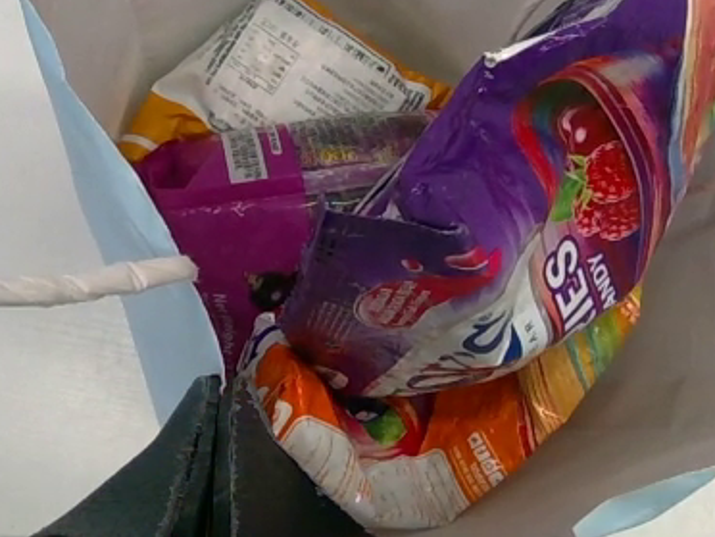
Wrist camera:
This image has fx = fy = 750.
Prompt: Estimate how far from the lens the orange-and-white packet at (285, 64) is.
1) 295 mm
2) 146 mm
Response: 1) 295 mm

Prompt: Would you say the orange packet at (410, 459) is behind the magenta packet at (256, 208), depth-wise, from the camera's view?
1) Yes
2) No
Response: 2) No

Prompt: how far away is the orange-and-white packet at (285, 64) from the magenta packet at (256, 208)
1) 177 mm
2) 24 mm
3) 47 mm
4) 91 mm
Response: 4) 91 mm

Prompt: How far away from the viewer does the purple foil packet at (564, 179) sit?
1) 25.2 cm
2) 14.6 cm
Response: 2) 14.6 cm

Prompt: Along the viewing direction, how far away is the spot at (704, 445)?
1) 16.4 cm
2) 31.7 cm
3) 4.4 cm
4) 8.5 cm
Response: 1) 16.4 cm

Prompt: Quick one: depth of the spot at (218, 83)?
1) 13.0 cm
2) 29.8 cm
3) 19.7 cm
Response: 2) 29.8 cm

